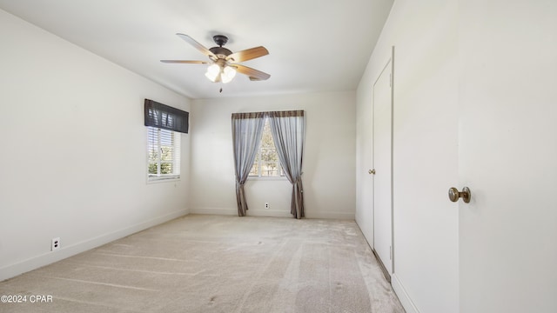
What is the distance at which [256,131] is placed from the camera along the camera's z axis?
480 centimetres

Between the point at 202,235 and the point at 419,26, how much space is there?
3.55 metres

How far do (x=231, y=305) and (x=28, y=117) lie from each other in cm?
272

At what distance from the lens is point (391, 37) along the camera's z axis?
7.10 ft

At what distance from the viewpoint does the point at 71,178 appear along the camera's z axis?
275 cm

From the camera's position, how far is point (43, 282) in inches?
83.9

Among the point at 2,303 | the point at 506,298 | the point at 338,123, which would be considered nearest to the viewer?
the point at 506,298

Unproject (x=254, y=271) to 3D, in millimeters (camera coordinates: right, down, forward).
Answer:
(-242, 1165, 2352)

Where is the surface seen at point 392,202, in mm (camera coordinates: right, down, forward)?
(1029, 414, 2107)

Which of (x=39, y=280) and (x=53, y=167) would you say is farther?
(x=53, y=167)

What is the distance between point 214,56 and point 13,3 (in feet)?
5.76

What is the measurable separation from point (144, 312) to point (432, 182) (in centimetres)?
216

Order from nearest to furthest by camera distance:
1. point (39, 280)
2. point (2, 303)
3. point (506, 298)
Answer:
point (506, 298) < point (2, 303) < point (39, 280)

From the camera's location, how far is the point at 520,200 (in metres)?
0.57

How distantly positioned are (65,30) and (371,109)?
363 centimetres

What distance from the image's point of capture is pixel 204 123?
200 inches

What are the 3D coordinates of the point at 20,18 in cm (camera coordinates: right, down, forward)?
(-254, -136, 229)

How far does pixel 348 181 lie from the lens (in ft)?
14.9

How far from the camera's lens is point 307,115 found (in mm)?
4719

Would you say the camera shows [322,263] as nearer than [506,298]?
No

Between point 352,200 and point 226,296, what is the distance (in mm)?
3216

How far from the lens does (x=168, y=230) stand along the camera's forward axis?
12.3 ft

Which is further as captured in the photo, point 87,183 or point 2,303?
point 87,183
